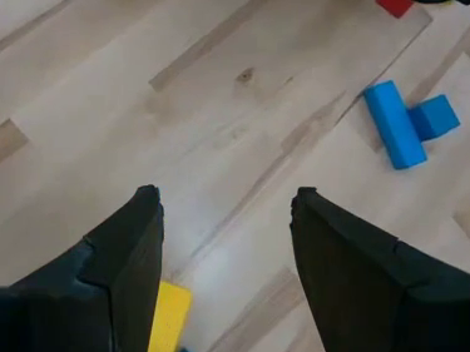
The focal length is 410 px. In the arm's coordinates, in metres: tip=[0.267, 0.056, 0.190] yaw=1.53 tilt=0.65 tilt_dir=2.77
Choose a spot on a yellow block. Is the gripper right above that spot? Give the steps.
Yellow block: pixel (168, 312)
Spot straight below the gripper: (141, 227)
Offset right in the picture: about 0.017 m
Offset up in the picture: about -0.056 m
Picture right, in the arm's axes = (cos(yaw), sin(yaw)) = (cos(1.53), sin(1.53)) = (0.041, 0.999)
Picture up, in the arm's axes = (-sin(yaw), cos(yaw)) = (-0.999, 0.041)
Move = offset right * picture right + offset up * picture up = 0.017 * (0.041, 0.999) + (-0.056) * (-0.999, 0.041) = (0.057, 0.015) m
Goal = tip + move = (0.267, 0.056) + (0.057, 0.015) = (0.324, 0.071) m
Distance to move = sqrt(0.057^2 + 0.015^2) = 0.059 m
Lined up (within 0.02 m)? 0.059 >= 0.02, so no
